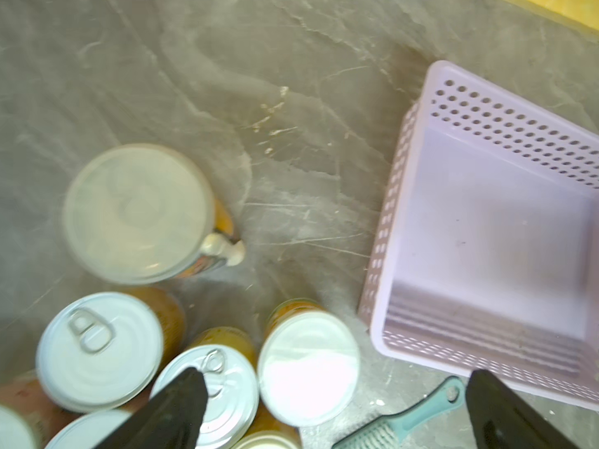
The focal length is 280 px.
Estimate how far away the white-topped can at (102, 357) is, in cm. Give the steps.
Real size ~ 7.5 cm
Edges: (77, 300), (122, 403)
Size in pixels = sqrt((122 - 77)**2 + (403 - 300)**2) = 112 px
Depth = focal length * real size / size in pixels = 280 * 7.5 / 112 = 18.8 cm
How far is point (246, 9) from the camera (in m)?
0.308
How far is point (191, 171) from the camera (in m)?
0.144
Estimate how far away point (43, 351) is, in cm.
18.5
